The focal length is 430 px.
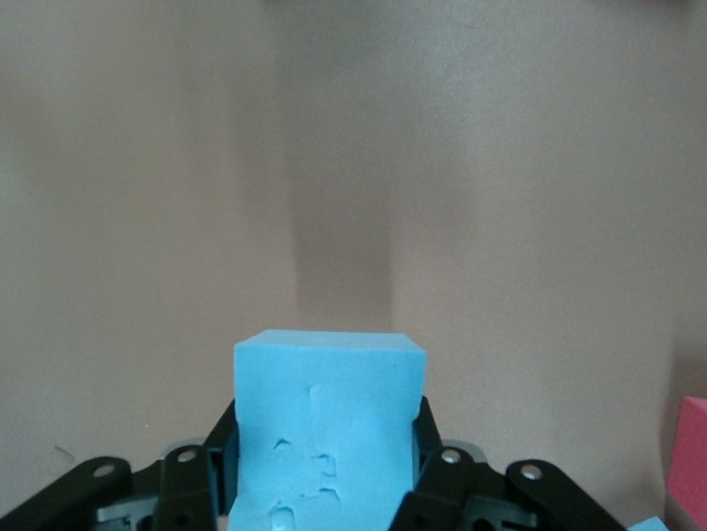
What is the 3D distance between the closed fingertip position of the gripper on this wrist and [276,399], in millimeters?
38

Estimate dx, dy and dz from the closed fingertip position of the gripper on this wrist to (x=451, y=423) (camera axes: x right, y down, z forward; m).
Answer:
(0.071, 0.036, 0.111)

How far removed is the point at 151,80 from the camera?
0.302m

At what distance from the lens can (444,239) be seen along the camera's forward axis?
10.60 inches

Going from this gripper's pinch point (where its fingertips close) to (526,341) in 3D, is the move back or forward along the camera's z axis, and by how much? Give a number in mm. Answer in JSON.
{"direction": "forward", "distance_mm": 99}

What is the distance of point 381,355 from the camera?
0.135 meters

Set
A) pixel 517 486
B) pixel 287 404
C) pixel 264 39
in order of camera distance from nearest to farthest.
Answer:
pixel 517 486 → pixel 287 404 → pixel 264 39

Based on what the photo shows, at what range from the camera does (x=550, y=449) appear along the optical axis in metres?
0.264

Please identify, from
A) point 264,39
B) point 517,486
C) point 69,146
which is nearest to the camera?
point 517,486

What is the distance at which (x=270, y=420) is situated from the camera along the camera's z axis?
137 mm

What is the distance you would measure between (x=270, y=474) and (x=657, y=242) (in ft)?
0.800

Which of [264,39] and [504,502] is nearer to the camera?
[504,502]

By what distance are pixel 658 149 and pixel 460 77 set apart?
122 millimetres

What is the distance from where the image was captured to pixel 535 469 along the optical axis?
10.5cm

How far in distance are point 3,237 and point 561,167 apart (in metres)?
0.410

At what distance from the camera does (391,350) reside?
0.135 metres

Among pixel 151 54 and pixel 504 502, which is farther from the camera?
pixel 151 54

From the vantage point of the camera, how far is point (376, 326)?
0.281 m

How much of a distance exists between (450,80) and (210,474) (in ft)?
0.813

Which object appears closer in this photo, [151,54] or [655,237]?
[655,237]

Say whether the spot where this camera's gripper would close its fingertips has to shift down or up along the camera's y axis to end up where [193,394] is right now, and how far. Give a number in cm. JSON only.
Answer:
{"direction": "down", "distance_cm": 2.8}

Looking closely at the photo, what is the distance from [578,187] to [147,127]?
291 mm

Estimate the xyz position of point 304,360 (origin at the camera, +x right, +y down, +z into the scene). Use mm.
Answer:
(-17, 28, 135)

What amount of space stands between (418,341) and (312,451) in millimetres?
149

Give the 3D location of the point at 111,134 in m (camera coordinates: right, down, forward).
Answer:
(-0.180, -0.099, 0.311)

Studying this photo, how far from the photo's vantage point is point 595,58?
24.7 cm

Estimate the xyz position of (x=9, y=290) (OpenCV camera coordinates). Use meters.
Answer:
(-0.276, 0.016, 0.336)
